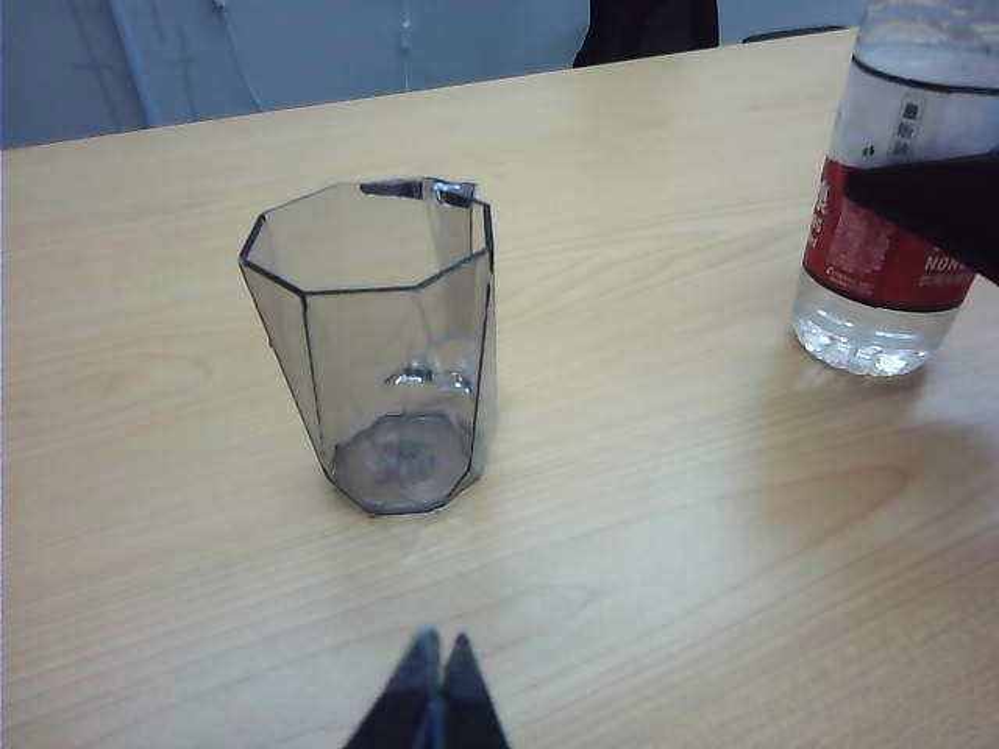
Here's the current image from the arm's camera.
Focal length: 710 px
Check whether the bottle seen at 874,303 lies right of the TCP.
yes
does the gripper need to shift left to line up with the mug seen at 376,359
yes
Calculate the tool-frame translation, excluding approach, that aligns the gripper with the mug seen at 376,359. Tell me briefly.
Go 3.3cm to the left and 2.0cm down.
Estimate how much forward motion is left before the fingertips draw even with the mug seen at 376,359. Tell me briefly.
Close to 12.5cm.
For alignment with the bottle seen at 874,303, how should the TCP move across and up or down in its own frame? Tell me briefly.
The gripper should go 15.9cm to the right and 3.9cm down.
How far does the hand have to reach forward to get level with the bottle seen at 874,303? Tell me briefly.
That'd be 21.4cm.
